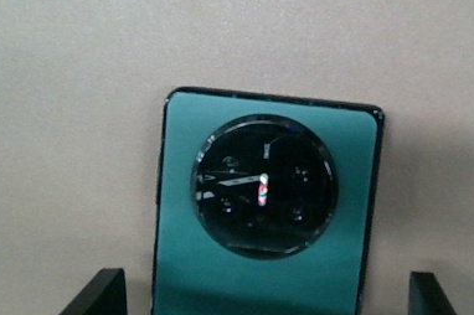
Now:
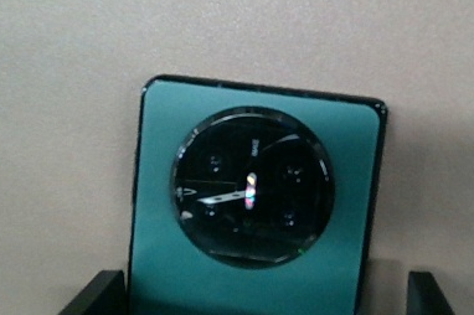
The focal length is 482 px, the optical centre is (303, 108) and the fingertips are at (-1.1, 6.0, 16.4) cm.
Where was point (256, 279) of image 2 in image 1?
[268, 268]
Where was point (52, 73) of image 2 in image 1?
[83, 86]
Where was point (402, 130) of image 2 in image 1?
[398, 134]
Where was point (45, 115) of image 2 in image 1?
[76, 124]
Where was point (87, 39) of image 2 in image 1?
[114, 55]
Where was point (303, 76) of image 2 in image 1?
[308, 86]
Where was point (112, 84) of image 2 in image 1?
[137, 96]
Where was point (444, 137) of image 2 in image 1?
[436, 139]
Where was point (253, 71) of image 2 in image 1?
[264, 82]
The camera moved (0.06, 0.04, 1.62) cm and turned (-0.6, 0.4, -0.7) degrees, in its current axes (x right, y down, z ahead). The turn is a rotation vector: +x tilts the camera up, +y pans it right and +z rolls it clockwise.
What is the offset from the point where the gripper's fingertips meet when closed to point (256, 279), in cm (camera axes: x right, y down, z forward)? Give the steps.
In image 1: (268, 268)
Lens distortion: small
With the camera's turn undone = (268, 268) rotated by (0.6, -0.4, 0.7) degrees = (263, 262)
Disparity in y = 262 - 279 = -17 px
Pixels from centre = 262 - 108 = 154 px
Depth = (focal length × move down - pixels from centre × move ahead) / disparity = (482 × 0.04 - 154 × 1.62) / (-17) = (19.28 - 249.48) / (-17) = -230.2 / (-17) = 13.5 cm
Right of the camera = (x - centre x) × depth / focal length = (256 - 303) × 13.5 / 482 = -1.3 cm
Down from the camera = (y - centre y) × depth / focal length = (279 - 108) × 13.5 / 482 = 4.8 cm
Offset = (right, down, depth) - fingertips = (-1.3, 4.8, 13.5) - (-1.1, 6.0, 16.4) = (-0.2, -1.2, -2.9) cm
Between the fingers? maybe
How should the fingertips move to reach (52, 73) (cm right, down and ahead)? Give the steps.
In image 1: (83, 86)
Lens distortion: small
With the camera's turn undone = (83, 86) rotated by (0.6, -0.4, 0.7) degrees = (79, 78)
Disparity in x = 79 - 52 = 27 px
Pixels from centre = 79 - 303 = -224 px
Depth = (focal length × move right - pixels from centre × move ahead) / disparity = (482 × 0.06 - (-224) × 1.62) / 27 = (28.92 - (-362.88)) / 27 = 391.8 / 27 = 14.5 cm
Right of the camera = (x - centre x) × depth / focal length = (52 - 303) × 14.5 / 482 = -7.6 cm
Down from the camera = (y - centre y) × depth / focal length = (73 - 108) × 14.5 / 482 = -1.1 cm
Offset = (right, down, depth) - fingertips = (-7.6, -1.1, 14.5) - (-1.1, 6.0, 16.4) = (-6.5, -7.1, -1.9) cm
Between the fingers? no
